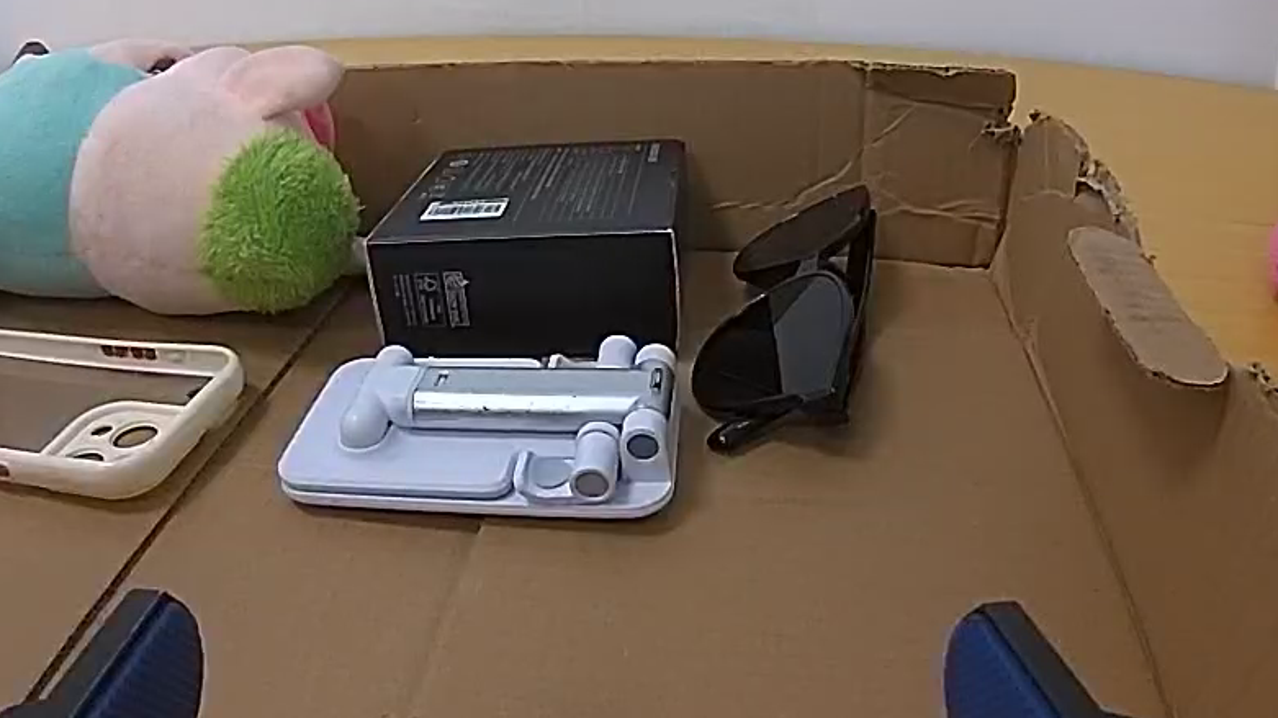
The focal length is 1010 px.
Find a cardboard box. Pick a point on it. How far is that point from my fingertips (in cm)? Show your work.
Where the fingertips would meet: at (579, 594), depth ~ 12.9 cm
Cardboard box: at (513, 246), depth ~ 31.4 cm
Ahead = object depth - fingertip depth = 31.4 - 12.9 = 18.5 cm
Right of the fingertips ~ -1.9 cm
Down from the fingertips ~ -5.9 cm
Total distance = sqrt(ahead**2 + right**2 + down**2) = sqrt(18.5**2 + (-1.9)**2 + (-5.9)**2) = 19.5 cm
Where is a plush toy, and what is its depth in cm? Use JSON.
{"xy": [139, 172], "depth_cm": 31.8}
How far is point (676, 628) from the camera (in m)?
0.22
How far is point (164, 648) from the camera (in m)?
0.10
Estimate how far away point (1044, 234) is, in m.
0.32
